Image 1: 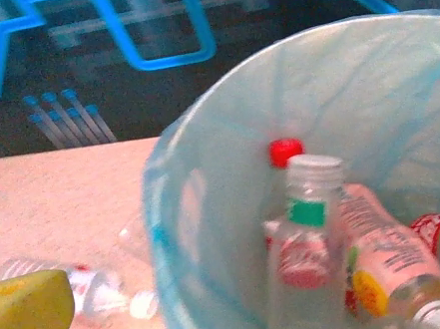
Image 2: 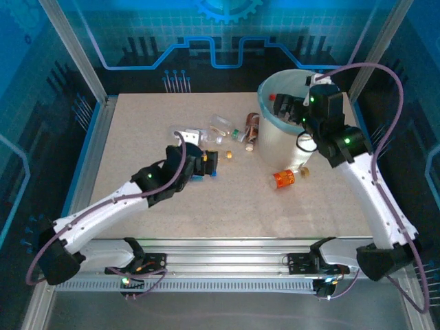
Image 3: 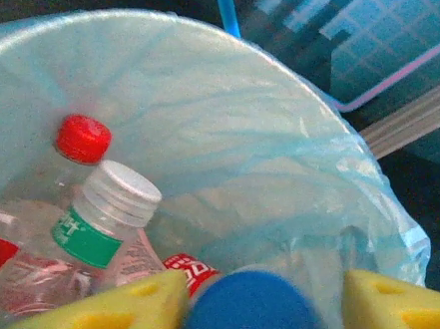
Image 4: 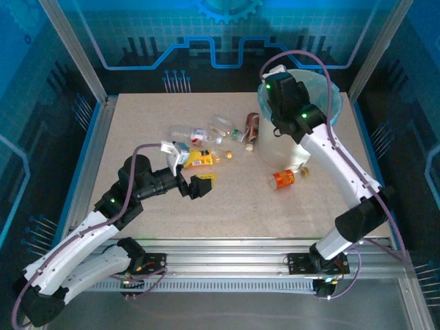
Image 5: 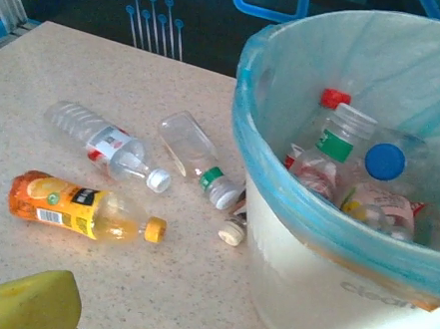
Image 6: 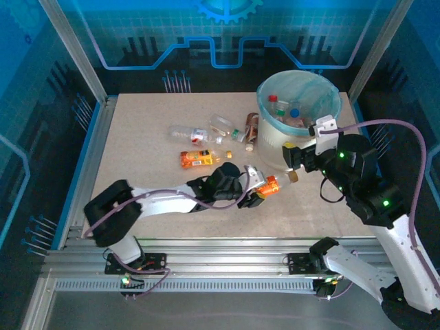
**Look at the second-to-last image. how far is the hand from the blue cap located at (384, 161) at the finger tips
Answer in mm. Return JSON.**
{"estimate_mm": 243}

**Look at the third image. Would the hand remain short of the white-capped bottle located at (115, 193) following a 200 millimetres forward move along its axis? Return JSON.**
{"estimate": false}

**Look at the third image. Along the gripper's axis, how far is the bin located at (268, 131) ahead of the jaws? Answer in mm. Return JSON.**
{"estimate_mm": 188}

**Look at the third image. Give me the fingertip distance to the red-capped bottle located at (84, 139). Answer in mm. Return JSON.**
{"estimate_mm": 178}

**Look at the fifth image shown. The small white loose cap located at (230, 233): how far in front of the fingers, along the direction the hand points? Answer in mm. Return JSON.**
{"estimate_mm": 332}

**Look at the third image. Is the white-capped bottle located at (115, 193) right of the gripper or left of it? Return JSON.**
{"estimate": "left"}

